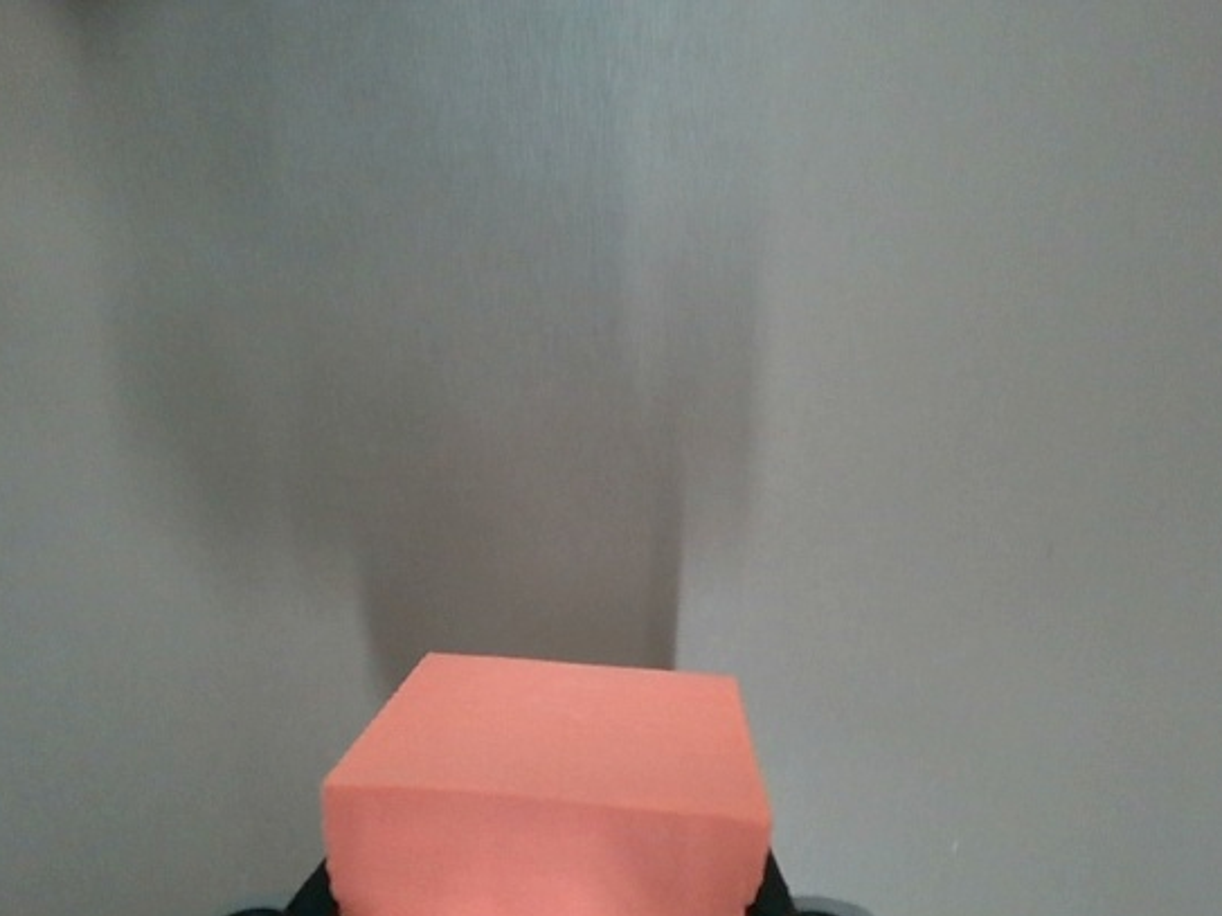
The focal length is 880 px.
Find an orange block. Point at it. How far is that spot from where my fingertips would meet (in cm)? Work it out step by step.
Where the fingertips would meet: pixel (557, 879), depth ≈ 16.4 cm
Orange block: pixel (547, 831), depth ≈ 11.7 cm
Forward = object depth − fingertip depth = 11.7 − 16.4 = -4.7 cm
Right of the fingertips ≈ 0.2 cm
Down from the fingertips ≈ -2.4 cm
Total distance = √(forward² + right² + down²) = √((-4.7)² + 0.2² + (-2.4)²) = 5.3 cm
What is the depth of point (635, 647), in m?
0.217
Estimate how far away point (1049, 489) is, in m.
0.219
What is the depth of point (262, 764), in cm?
21.4
